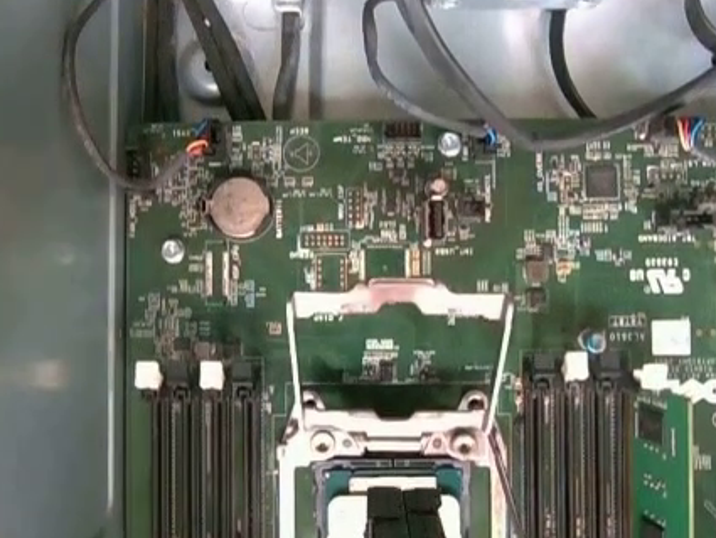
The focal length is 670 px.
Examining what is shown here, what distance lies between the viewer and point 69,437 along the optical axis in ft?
0.635

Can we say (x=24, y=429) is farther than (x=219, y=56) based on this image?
No

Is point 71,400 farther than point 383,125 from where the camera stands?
No

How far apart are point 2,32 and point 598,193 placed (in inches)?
7.20

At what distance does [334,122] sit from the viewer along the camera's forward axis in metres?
0.229

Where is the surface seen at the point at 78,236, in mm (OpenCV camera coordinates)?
(-83, -10, 200)

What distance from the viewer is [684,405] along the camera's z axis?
0.628ft

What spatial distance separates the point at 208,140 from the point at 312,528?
131 mm

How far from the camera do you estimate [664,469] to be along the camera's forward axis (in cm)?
20.1

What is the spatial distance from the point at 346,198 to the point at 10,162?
104mm

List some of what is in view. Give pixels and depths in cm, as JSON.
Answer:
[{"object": "cpu cover", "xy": [401, 292], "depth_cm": 22.3}]

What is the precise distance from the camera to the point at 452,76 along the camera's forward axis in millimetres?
176

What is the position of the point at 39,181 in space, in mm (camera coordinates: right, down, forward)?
(-84, -23, 177)

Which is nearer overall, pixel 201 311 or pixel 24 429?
pixel 24 429

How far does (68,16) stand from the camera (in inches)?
7.53

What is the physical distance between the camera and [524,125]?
22.6 centimetres

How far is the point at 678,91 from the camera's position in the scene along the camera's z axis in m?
0.215

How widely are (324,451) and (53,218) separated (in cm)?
11.0
